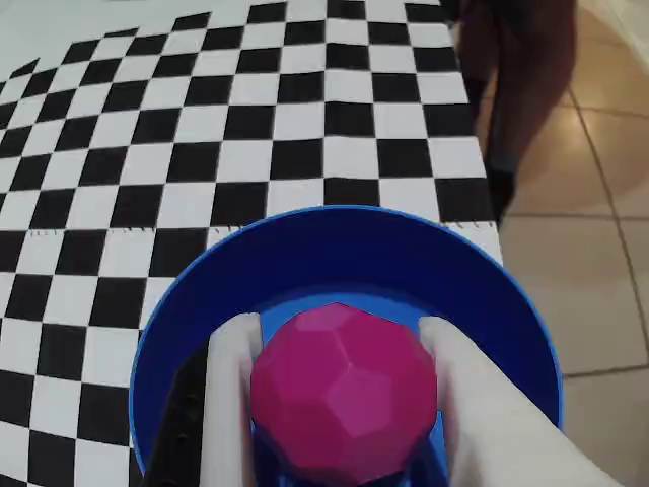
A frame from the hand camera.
- How much further from the camera does point (193, 234) appear to be than the box @ (345, 227), in mm? A rough figure will do.
= 37
- what is distance of point (277, 190) to the camera
Report lengths in mm. A rough figure will do.
= 198
- Let me check the distance from the box @ (345, 227) to point (345, 88). Report lengths in mm. A rough figure will do.
= 99
- Find the distance between point (325, 58) and the camera. Report lengths in mm. A rough figure will do.
= 239
- Work out whether point (443, 223) or point (264, 454) is the more distant one.
= point (443, 223)
- Depth estimate for point (345, 88), please. Report lengths in mm. A rough figure will do.
= 228
